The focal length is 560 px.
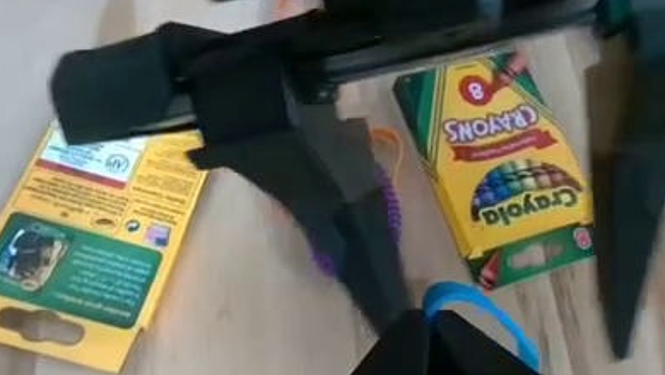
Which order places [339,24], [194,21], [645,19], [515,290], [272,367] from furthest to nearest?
1. [194,21]
2. [515,290]
3. [272,367]
4. [339,24]
5. [645,19]

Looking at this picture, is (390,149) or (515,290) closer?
(515,290)

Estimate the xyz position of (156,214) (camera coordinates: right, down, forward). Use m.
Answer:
(-0.073, 0.012, 0.239)

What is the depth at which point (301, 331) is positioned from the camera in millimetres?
232

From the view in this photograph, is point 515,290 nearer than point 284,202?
No

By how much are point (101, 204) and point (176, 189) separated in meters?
0.03

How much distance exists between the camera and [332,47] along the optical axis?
124mm

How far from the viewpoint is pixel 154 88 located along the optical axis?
123 millimetres

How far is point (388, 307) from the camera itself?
13.7 centimetres

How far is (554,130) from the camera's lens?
0.27 meters

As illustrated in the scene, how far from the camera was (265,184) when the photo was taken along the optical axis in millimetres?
130

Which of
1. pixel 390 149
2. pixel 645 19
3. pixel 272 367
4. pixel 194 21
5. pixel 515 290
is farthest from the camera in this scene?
pixel 194 21

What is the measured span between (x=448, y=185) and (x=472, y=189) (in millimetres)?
11

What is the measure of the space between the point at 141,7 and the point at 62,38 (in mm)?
40

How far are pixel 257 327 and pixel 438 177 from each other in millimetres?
107

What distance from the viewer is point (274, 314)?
23.4 centimetres

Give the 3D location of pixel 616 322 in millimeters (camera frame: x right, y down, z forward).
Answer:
(67, 32, 123)

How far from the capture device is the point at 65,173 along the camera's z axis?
0.24 meters

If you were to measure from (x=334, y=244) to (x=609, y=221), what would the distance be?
0.210 ft

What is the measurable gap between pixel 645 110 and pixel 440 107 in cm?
17.0

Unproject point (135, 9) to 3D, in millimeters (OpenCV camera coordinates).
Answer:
(-98, -89, 295)

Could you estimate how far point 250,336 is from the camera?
0.754 ft

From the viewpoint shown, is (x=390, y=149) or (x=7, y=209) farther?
(x=390, y=149)
